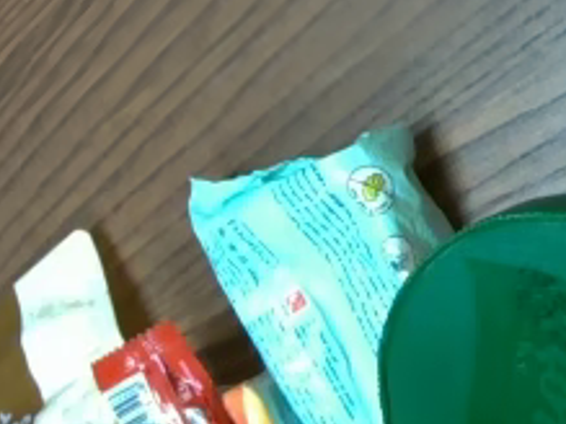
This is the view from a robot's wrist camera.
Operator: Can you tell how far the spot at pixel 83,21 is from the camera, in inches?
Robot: Around 12.0 inches.
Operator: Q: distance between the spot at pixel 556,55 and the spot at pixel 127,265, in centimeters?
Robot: Around 16.4 centimeters, point to point.
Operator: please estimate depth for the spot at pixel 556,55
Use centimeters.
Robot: Maybe 21.4 centimeters.
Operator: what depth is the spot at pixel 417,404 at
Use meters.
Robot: I'd estimate 0.148 meters.
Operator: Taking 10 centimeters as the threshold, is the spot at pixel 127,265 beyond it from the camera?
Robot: yes
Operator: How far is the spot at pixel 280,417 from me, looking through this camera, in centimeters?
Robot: The spot at pixel 280,417 sits about 24.2 centimeters away.
